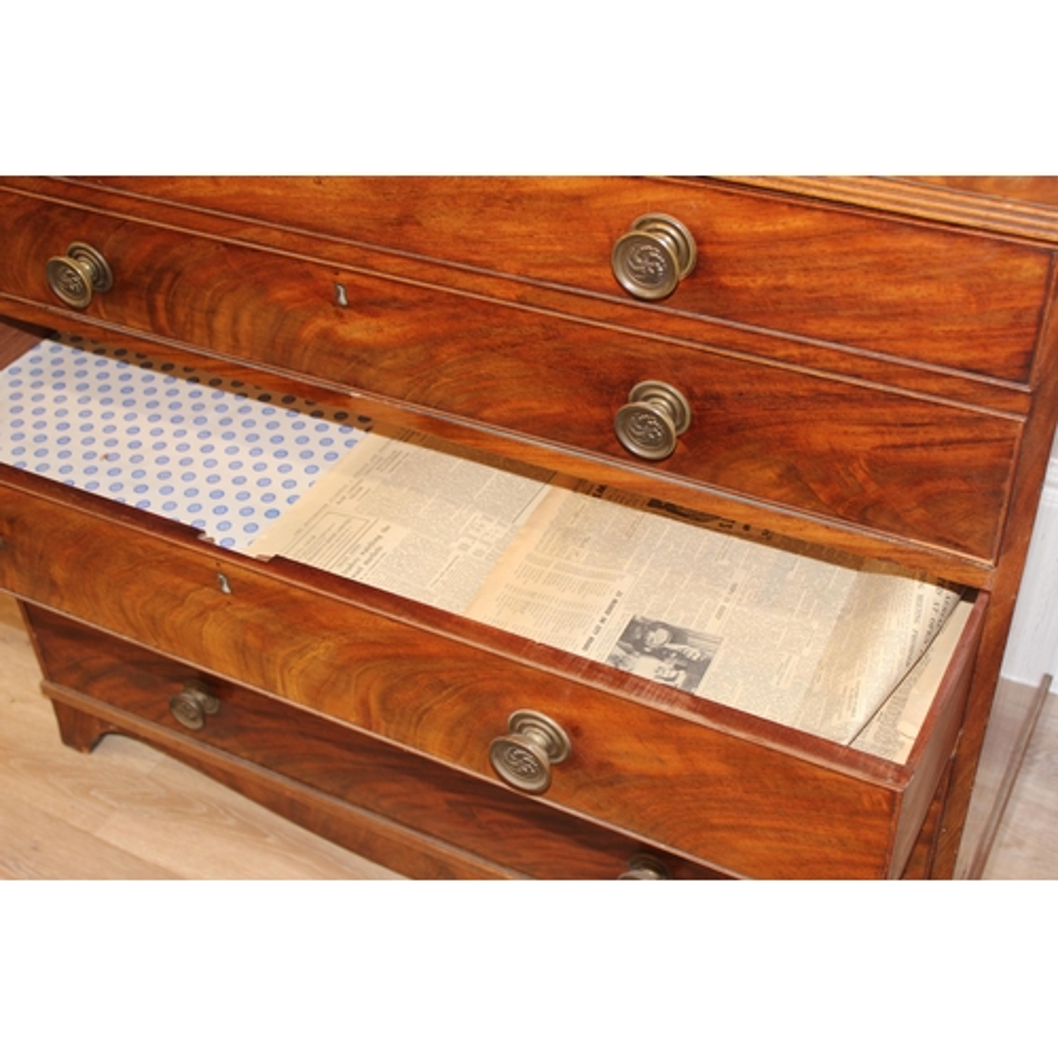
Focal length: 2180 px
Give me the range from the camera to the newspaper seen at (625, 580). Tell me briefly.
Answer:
Close to 1.70 metres.
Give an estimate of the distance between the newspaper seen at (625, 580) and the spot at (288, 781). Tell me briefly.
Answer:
I get 0.39 metres.
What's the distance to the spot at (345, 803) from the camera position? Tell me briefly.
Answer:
Looks like 1.87 metres.
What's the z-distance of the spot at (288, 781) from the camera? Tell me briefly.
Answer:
1.90 metres from the camera.
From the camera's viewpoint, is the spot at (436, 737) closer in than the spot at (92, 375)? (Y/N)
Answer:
Y
